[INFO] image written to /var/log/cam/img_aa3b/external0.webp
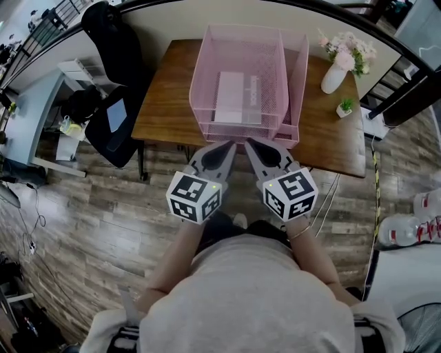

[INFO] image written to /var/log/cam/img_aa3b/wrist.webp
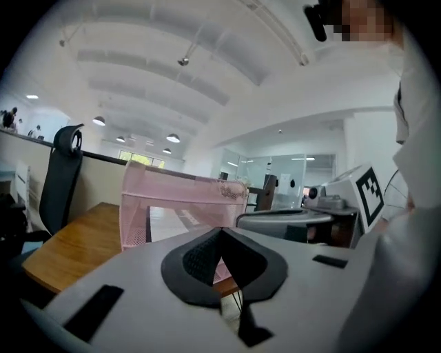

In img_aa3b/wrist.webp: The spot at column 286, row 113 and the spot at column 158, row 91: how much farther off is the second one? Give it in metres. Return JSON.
{"answer_m": 1.31}
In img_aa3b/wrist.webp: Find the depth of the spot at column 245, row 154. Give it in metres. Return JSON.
{"answer_m": 4.38}
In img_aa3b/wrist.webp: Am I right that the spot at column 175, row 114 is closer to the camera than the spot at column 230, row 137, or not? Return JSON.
{"answer": false}
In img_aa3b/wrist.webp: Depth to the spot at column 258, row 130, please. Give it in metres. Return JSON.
{"answer_m": 1.91}
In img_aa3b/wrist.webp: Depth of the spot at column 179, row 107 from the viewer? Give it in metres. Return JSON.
{"answer_m": 3.43}
